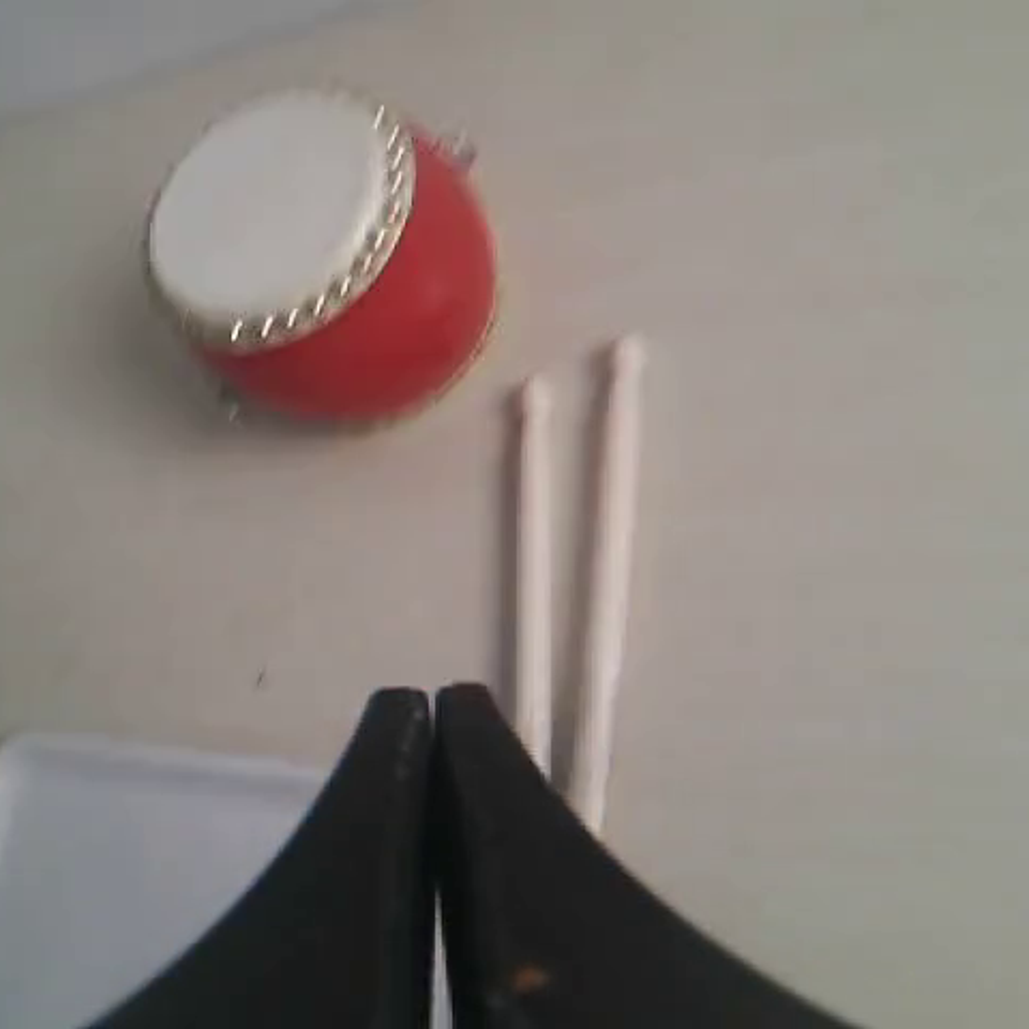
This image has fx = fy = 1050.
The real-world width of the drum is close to 14 centimetres.
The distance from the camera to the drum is 39 centimetres.
